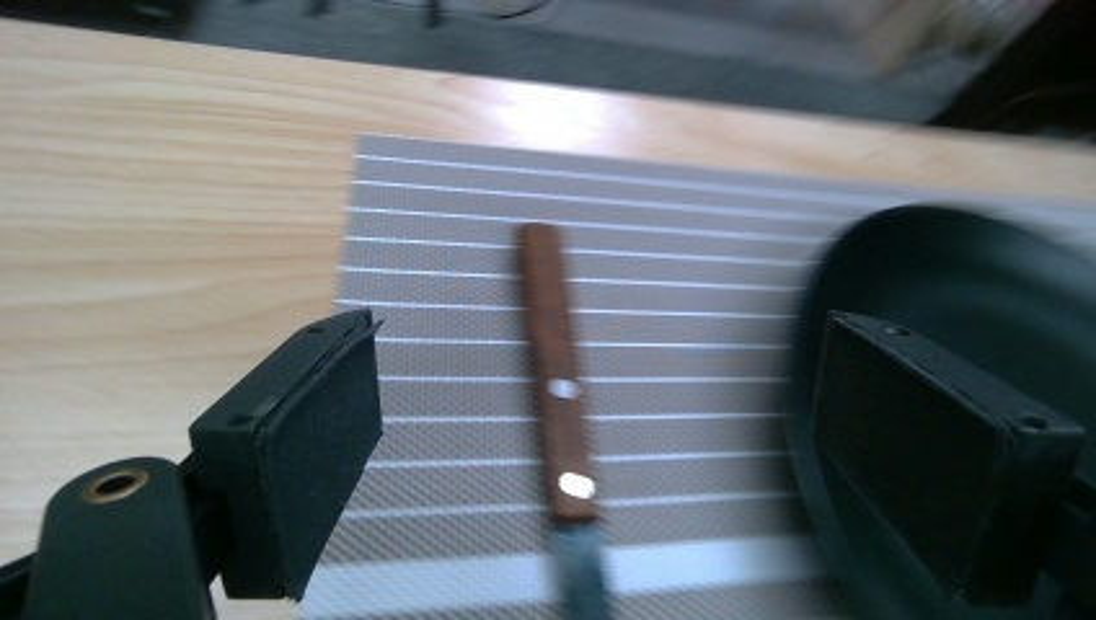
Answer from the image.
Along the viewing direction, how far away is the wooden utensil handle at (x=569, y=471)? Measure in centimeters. 15.6 cm
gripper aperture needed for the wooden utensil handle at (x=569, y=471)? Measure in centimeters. 1.3 cm
